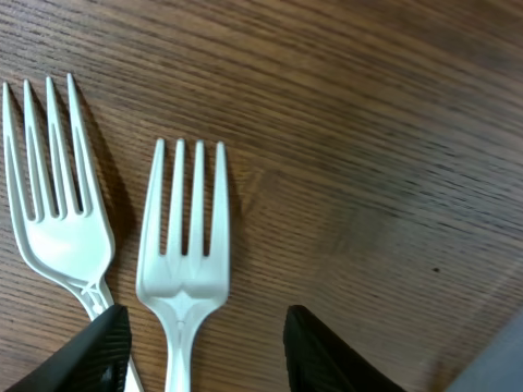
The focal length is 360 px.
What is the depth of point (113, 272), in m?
0.12
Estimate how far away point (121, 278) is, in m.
0.12
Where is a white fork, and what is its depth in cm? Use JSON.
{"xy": [182, 283], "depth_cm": 11.4}
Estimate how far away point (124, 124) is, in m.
0.10
